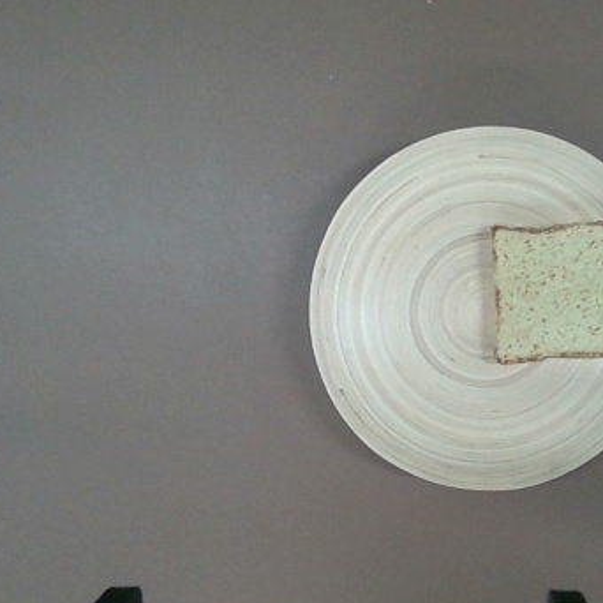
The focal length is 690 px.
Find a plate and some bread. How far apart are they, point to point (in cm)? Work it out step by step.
Plate: pixel (401, 357), depth ≈ 60.2 cm
Bread: pixel (580, 290), depth ≈ 56.1 cm
Offset in the image plane ≈ 15.7 cm
Depth offset = 60.2 - 56.1 = 4.1 cm
Total distance = √(offset in the image plane² + depth offset²) = √(15.7² + 4.1²) = 16.2 cm
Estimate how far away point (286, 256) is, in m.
0.61
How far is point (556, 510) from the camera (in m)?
0.63
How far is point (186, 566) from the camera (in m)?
0.65
